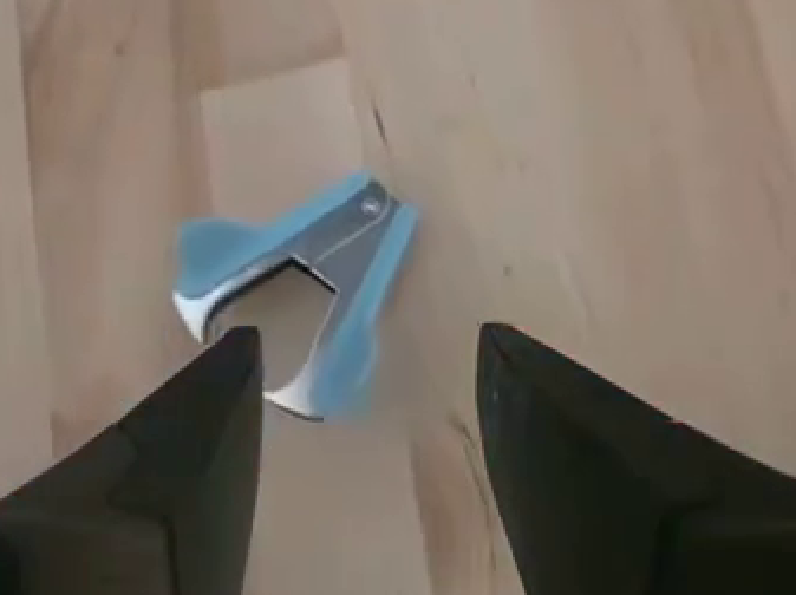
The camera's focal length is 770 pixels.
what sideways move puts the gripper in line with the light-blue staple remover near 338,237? Compared with the fingertips, the light-blue staple remover near 338,237 sits off to the side by 0.1 inches left.
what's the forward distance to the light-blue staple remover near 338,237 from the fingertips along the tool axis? In the pointing direction, the distance still to close between the jaws and the light-blue staple remover near 338,237 is 2.6 inches.
